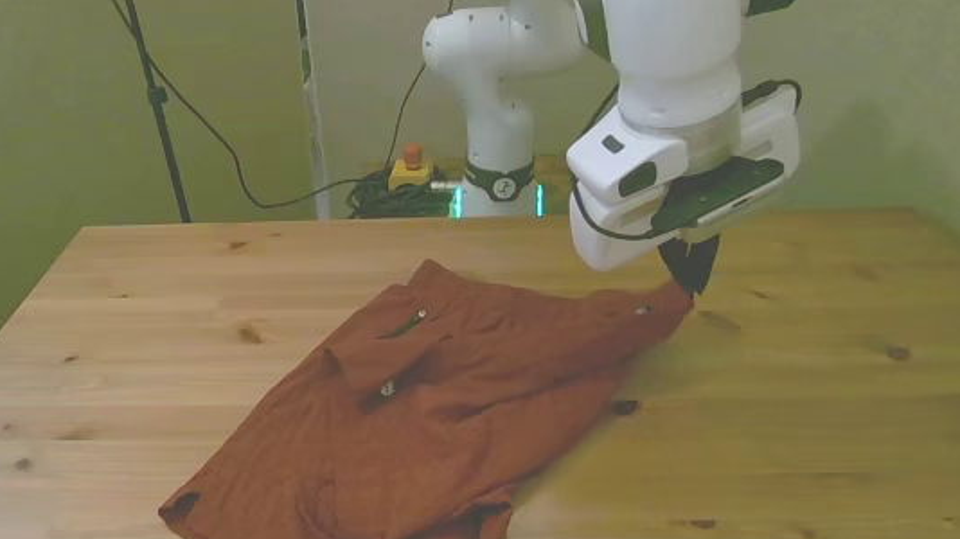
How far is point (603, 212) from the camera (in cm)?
54.4
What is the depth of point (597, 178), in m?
0.530
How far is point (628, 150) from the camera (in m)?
0.527
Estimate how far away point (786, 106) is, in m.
0.552
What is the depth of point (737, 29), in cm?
46.9
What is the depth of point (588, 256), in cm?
57.8
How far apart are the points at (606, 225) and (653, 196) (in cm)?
4.6
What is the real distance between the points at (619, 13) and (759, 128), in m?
0.170
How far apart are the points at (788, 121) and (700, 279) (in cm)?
15.8
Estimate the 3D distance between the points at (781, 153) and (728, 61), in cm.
13.5
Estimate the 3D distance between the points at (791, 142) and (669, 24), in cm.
19.5
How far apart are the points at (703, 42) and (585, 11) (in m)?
0.099
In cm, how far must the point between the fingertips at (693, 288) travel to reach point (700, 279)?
2.2
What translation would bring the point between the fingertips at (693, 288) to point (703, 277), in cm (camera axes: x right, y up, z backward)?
0.1, 1.0, 2.1
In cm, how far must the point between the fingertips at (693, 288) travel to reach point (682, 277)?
3.7
